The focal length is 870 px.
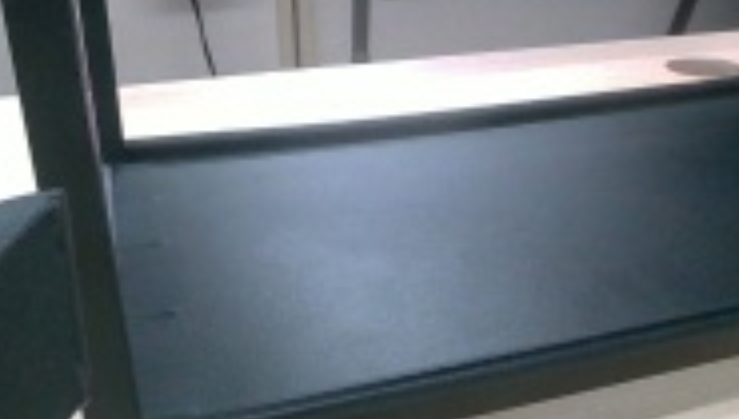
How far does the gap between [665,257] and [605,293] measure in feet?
0.108

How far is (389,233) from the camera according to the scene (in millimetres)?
289

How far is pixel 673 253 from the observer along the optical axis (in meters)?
0.269

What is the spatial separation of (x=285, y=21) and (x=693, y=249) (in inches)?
54.70

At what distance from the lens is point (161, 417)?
19.7cm

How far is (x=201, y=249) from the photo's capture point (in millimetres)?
279

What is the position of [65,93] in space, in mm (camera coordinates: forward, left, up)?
(145, 50, 19)

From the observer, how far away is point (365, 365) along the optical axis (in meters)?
0.215

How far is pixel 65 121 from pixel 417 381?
10.2 centimetres

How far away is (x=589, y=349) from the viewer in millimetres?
219

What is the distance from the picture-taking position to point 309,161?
351 millimetres

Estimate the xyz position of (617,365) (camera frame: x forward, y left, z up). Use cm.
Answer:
(22.5, -6.4, -4.0)

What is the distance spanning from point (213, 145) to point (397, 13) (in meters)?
1.260

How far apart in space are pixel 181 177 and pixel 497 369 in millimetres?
172

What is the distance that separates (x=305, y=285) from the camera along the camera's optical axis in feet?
0.830

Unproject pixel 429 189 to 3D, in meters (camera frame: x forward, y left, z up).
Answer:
(0.320, -0.022, 0.008)

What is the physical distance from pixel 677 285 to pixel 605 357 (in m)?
0.045

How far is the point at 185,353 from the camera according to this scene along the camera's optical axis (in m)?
0.222
